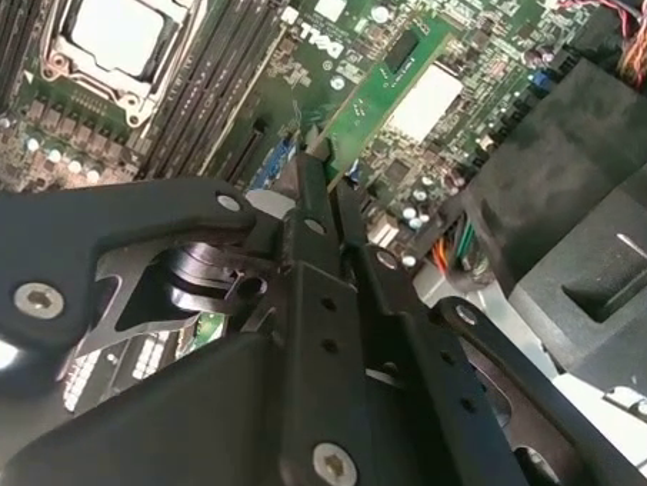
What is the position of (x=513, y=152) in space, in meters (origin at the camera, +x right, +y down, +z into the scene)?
(0.099, -0.048, 0.303)

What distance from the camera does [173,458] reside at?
0.216ft

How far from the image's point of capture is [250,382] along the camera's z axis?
0.271ft

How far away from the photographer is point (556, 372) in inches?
9.67

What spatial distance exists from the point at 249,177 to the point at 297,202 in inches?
8.73

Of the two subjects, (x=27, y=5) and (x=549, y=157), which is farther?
(x=27, y=5)

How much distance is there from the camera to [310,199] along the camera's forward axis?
0.139 m

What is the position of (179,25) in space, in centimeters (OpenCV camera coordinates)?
(-7.9, -11.9, 29.9)

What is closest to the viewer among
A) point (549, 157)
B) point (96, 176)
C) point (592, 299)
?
point (592, 299)

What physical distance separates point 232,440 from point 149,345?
28.5 cm

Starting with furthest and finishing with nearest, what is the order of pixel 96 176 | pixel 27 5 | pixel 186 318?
pixel 96 176 > pixel 27 5 > pixel 186 318

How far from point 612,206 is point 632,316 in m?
0.043

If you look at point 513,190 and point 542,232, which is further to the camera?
point 513,190

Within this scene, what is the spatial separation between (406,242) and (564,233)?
0.457 feet

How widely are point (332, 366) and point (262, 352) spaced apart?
13mm

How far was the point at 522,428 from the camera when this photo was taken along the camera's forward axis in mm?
110

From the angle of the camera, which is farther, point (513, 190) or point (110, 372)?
point (110, 372)

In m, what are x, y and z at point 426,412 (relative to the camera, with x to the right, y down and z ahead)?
(0.015, 0.025, 0.087)

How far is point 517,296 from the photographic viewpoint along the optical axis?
10.02 inches

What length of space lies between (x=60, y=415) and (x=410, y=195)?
30.7cm

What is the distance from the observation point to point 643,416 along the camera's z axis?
0.253 meters

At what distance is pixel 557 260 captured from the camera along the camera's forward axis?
243 millimetres

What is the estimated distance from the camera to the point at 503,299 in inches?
11.74
